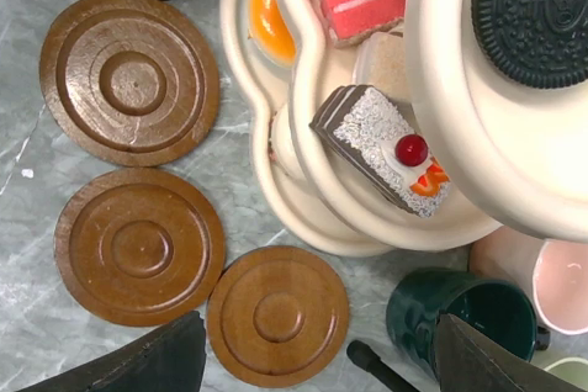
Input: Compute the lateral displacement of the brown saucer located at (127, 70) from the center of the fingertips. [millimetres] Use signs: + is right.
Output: -133
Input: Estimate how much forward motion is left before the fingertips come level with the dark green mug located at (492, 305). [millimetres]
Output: 140
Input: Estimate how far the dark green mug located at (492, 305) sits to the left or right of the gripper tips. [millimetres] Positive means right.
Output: 129
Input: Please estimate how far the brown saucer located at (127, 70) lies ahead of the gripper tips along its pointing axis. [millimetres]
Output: 217
